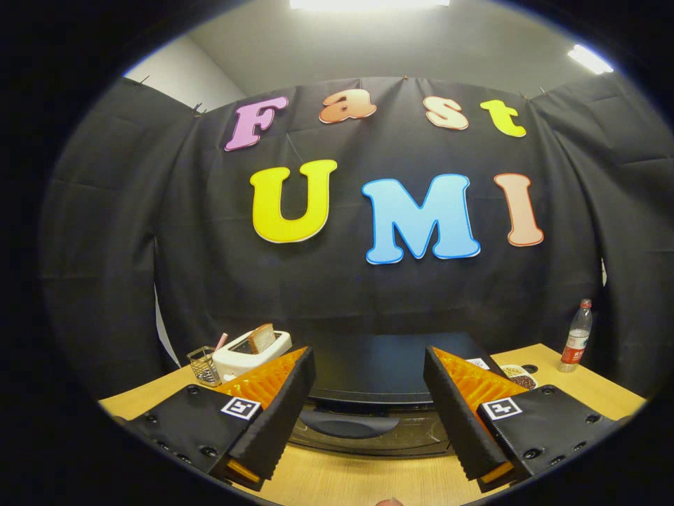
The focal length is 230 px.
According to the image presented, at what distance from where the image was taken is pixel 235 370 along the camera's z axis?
33.1 centimetres

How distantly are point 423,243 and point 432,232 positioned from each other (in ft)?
0.17

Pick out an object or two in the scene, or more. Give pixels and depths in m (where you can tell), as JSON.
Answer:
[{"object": "plastic bottle", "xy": [576, 345]}, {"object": "white toaster", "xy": [250, 351], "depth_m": 0.407}, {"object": "black toaster oven", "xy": [376, 365], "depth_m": 0.274}, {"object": "door handle", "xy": [347, 424]}, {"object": "small wire basket", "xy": [203, 365]}, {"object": "wooden table", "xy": [355, 482]}]

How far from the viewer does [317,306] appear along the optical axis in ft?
2.27

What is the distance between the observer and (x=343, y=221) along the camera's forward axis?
70.9 centimetres

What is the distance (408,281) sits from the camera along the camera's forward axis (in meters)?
0.65

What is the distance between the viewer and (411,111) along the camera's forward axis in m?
0.72

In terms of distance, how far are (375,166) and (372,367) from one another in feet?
2.22

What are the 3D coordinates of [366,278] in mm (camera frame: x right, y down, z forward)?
(85, 87, 675)

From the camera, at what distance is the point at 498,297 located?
22.77 inches

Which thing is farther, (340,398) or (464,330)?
(464,330)

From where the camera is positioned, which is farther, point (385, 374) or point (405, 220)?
point (405, 220)

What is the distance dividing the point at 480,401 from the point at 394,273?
23.97 inches

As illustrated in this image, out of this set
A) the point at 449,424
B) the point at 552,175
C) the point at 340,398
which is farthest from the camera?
the point at 552,175

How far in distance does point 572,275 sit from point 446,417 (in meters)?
0.87

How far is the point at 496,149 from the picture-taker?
2.076 feet

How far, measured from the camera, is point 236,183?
801mm

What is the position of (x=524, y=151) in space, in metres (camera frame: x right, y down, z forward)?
(0.719, -0.492, 0.605)
